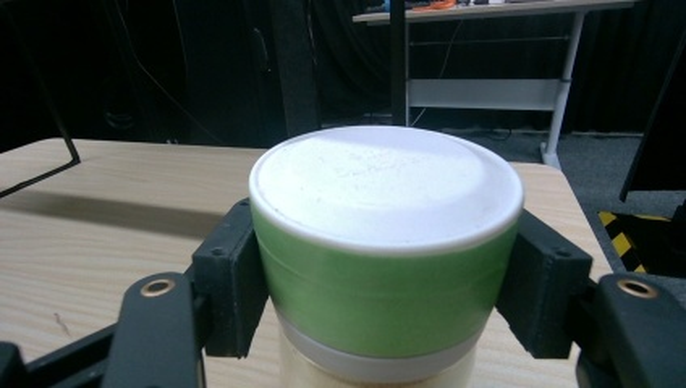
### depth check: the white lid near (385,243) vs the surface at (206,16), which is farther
the surface at (206,16)

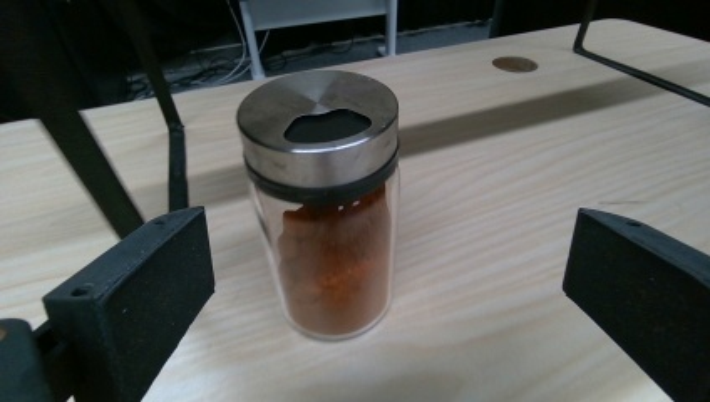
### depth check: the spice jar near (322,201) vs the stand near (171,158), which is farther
the stand

